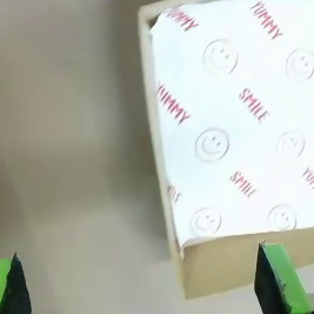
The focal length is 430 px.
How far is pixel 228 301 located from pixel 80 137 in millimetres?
146

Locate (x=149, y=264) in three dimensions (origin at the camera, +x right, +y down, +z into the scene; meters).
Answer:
(-0.004, 0.061, 0.236)

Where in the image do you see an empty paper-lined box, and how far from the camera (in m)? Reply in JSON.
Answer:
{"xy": [275, 131], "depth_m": 0.221}

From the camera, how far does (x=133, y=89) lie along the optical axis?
198 millimetres

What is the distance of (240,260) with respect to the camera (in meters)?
0.230

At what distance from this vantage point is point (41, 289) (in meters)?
0.227

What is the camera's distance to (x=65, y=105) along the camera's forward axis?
0.194 m

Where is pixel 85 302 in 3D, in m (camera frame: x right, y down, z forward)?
(-0.041, 0.085, 0.237)

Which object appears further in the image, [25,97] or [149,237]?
[149,237]

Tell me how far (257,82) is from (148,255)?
4.35 inches

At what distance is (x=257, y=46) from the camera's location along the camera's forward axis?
20.0 centimetres

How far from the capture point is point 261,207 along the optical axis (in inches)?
9.29

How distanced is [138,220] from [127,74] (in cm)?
7.7

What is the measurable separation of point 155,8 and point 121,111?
5.4cm

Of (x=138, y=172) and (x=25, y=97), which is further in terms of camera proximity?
(x=138, y=172)

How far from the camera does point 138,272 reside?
23.6 cm

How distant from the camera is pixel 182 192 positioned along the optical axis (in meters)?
0.220

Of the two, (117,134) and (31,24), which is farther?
(117,134)
